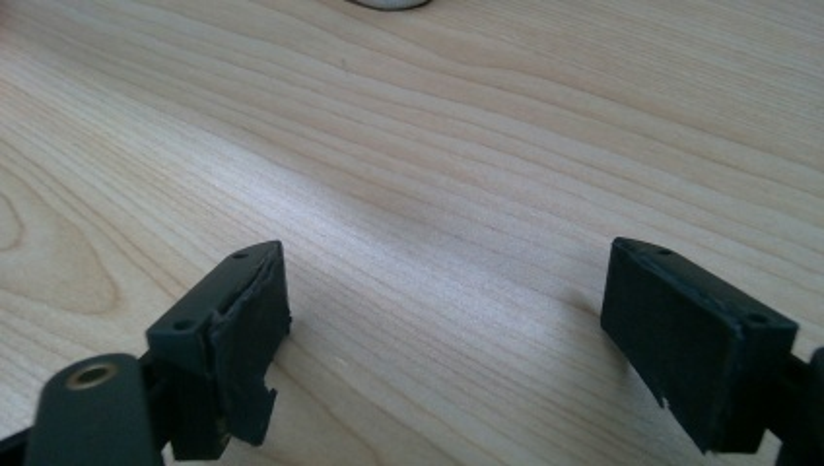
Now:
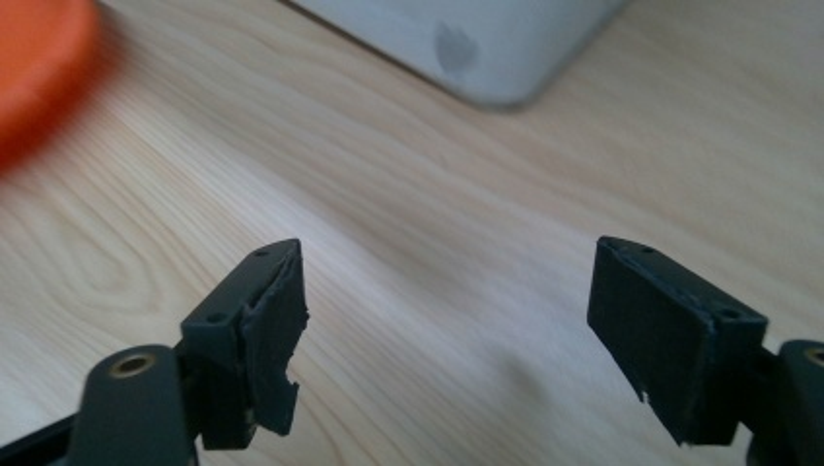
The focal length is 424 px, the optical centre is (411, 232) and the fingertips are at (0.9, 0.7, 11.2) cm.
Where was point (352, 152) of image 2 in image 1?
[245, 67]
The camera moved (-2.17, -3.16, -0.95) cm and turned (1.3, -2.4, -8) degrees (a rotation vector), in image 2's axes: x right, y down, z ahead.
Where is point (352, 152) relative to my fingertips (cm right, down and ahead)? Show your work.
Match in image 1: (245, 67)
Lens distortion: small
With the camera's turn undone = (245, 67) rotated by (-1.3, 2.4, 8) degrees = (290, 60)
Parallax in y = 60 - 152 = -92 px
Pixels from centre = 60 - 232 = -172 px
Depth = (focal length * move down - pixels from centre * move ahead) / parallax = (424 * (-3.16) - (-172) * (-0.95)) / (-92) = (-1339.84 - 163.4) / (-92) = -1503.24 / (-92) = 16.3 cm
Right of the camera = (x - centre x) * depth / focal length = (352 - 411) * 16.3 / 424 = -2.3 cm
Down from the camera = (y - centre y) * depth / focal length = (152 - 232) * 16.3 / 424 = -3.1 cm
Offset = (right, down, depth) - fingertips = (-2.3, -3.1, 16.3) - (0.9, 0.7, 11.2) = (-3.2, -3.8, 5.1) cm
If I closed now, would that point be between the fingertips? no
